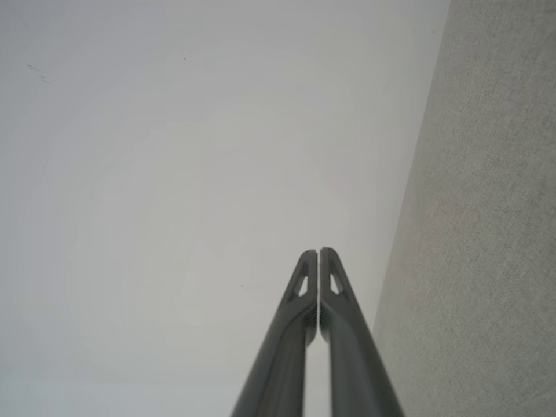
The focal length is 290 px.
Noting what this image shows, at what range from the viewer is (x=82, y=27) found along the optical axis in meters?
0.430

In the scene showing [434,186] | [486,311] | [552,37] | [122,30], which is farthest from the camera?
[122,30]

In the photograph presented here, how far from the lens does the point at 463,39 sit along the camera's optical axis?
0.784 ft

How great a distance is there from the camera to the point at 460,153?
0.234 meters

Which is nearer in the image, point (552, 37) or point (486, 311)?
point (552, 37)

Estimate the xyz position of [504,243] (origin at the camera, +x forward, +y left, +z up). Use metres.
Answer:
(0.173, -0.151, -0.024)

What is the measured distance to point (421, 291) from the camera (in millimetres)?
309

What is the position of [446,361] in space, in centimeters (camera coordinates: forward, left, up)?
(24.6, -15.6, -14.2)

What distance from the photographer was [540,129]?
0.144 meters

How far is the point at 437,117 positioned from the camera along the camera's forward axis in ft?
0.949

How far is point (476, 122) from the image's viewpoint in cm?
21.0

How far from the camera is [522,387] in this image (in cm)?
15.4

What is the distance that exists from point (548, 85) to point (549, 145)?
35 mm

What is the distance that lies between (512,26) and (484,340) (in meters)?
0.223

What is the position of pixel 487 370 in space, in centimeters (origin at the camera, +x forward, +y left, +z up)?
(18.6, -15.1, -11.8)

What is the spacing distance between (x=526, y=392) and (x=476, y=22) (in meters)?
0.279

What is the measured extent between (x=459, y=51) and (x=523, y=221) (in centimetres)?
18.2

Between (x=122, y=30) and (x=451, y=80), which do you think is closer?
(x=451, y=80)

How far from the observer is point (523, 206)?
0.157 m

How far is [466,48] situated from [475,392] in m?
0.289

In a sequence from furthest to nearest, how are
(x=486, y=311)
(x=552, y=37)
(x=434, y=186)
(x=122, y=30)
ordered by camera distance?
(x=122, y=30) > (x=434, y=186) > (x=486, y=311) > (x=552, y=37)

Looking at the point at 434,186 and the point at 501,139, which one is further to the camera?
the point at 434,186

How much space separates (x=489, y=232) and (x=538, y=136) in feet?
0.242
